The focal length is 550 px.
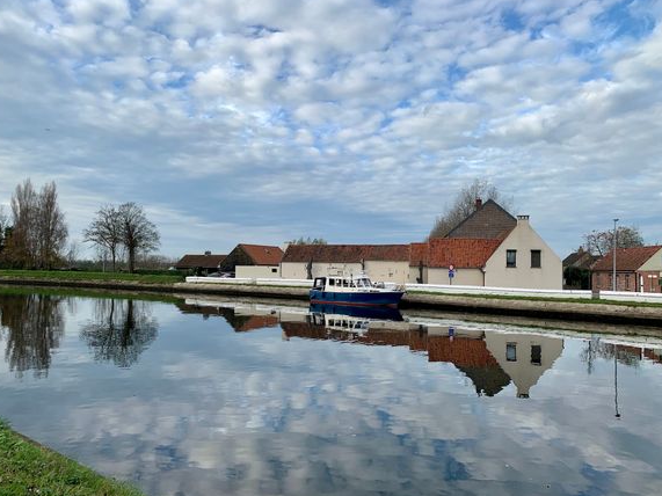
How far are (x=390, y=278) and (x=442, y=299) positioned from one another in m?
16.9

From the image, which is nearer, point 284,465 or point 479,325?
point 284,465

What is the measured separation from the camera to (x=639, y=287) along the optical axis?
49.4m

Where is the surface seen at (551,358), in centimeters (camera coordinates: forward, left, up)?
(2006, -800, -402)

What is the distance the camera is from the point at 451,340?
2465 cm

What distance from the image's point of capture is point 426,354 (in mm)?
20839

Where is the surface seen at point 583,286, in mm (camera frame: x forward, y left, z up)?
(60778, -27797, -4282)

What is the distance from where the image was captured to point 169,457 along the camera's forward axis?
30.4 feet

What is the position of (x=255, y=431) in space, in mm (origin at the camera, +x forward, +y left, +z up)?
(10723, 1460, -3563)

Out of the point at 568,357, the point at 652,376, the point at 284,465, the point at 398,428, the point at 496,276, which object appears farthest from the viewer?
the point at 496,276

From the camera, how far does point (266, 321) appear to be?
33.4m

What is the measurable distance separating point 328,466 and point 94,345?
16602mm

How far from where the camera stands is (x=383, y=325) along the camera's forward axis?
31.7 m

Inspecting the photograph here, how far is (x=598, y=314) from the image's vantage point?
32847 millimetres

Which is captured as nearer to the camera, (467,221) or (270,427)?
(270,427)

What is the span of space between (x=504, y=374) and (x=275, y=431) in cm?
888

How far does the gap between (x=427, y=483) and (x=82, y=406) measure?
826cm

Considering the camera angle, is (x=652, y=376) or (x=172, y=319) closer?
(x=652, y=376)

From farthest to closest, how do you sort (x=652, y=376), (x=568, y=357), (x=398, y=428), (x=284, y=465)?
(x=568, y=357) > (x=652, y=376) > (x=398, y=428) > (x=284, y=465)

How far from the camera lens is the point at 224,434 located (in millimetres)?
10553

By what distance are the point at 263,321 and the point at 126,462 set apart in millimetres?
24398

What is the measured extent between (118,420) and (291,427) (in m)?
3.63

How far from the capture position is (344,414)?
39.7 feet
